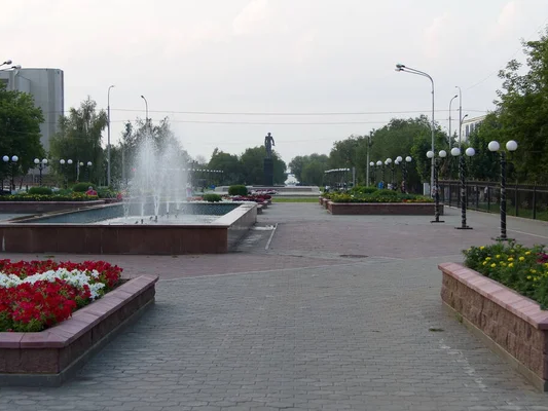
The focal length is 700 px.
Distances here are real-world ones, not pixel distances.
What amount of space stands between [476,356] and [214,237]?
31.9ft

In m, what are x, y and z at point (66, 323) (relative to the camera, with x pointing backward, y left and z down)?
(-6.37, 1.88, 1.07)

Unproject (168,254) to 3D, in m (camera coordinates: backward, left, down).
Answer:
(-15.96, 2.40, 1.11)

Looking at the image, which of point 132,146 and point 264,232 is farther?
point 132,146

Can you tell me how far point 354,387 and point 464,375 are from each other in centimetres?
112

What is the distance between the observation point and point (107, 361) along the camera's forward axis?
22.0 feet

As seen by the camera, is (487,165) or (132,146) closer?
(487,165)

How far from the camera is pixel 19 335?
5.86 metres

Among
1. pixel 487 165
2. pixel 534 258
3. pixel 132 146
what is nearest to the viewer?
pixel 534 258

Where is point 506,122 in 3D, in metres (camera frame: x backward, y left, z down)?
(-25.99, -8.58, -3.06)

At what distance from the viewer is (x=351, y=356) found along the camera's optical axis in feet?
22.8

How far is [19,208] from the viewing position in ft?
118

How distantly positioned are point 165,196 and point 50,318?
28.8 meters

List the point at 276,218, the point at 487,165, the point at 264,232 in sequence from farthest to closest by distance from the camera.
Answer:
1. the point at 487,165
2. the point at 276,218
3. the point at 264,232

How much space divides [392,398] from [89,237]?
38.4 feet

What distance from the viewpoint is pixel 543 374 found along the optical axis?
572cm

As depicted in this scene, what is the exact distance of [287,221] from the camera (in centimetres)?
2911

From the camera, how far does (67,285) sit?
7.58m

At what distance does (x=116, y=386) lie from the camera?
233 inches

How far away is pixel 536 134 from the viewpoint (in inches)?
976

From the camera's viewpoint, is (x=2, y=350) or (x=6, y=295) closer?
(x=2, y=350)

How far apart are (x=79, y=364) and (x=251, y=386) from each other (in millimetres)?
1619

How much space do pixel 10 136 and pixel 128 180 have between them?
23.1 m
